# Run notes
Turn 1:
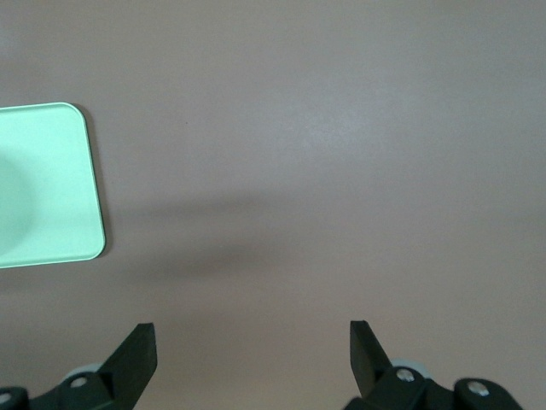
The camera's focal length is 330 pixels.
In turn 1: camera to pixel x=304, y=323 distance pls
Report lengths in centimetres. 59.1 cm
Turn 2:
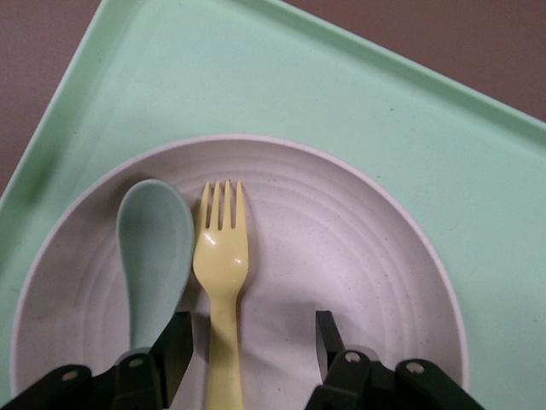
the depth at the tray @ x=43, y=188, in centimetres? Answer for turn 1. 55.8 cm
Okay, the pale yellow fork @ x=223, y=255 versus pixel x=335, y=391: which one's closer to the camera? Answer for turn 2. pixel x=335, y=391
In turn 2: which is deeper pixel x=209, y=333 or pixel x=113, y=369 pixel x=209, y=333
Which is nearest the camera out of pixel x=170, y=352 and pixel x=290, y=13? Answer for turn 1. pixel x=290, y=13
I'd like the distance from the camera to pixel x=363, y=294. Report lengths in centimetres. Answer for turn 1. 58.4 cm
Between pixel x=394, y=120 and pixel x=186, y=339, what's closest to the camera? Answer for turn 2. pixel x=186, y=339
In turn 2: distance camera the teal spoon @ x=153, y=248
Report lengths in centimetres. 15.9 cm
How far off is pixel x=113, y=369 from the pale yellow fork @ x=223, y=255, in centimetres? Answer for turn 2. 6.5 cm
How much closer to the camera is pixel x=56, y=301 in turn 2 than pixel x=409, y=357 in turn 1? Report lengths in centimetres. 44.0 cm
